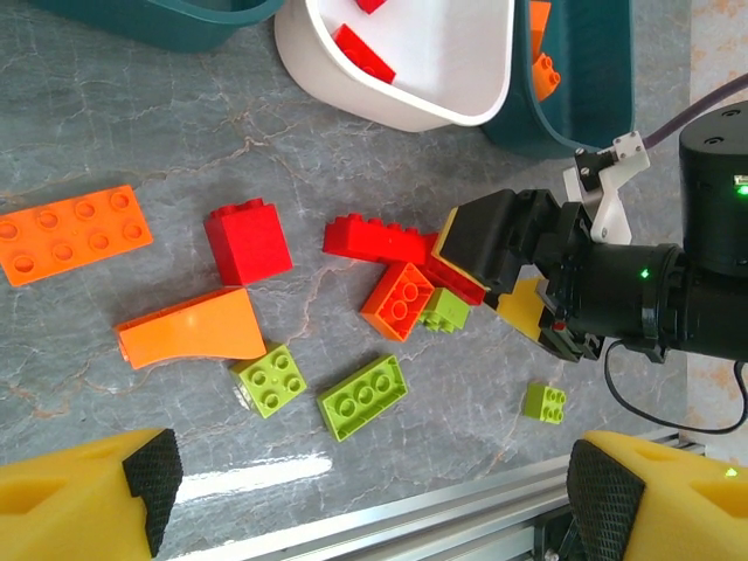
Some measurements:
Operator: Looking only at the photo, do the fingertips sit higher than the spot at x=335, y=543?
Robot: yes
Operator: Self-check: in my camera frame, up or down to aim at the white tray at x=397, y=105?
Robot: up
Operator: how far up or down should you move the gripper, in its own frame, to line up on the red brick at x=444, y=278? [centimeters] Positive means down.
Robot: 8
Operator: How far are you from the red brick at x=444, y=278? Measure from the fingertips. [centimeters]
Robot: 26
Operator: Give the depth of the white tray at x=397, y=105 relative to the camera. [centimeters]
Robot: 28
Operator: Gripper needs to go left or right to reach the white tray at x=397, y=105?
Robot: right
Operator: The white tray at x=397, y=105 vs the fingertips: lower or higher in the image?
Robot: higher
